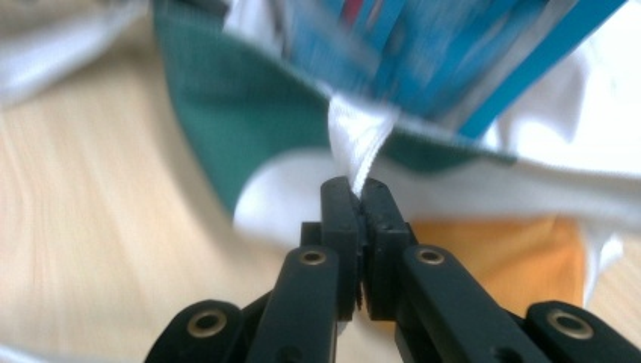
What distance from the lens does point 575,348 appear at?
56 mm

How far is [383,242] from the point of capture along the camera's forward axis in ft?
0.26

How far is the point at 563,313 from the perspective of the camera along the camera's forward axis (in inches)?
2.46

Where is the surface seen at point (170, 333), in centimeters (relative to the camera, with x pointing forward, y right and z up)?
(5.9, -2.7, -2.7)

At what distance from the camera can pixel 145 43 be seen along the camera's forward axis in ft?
0.82

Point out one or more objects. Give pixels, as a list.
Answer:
- blurred blue pouch (455,62)
- bag (359,139)

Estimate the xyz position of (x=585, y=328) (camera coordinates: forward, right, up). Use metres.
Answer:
(0.060, 0.049, -0.027)

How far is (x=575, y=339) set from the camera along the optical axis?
0.06 metres

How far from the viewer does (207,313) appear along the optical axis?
0.06m

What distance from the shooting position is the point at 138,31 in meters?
0.26

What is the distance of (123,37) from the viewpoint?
0.25 m
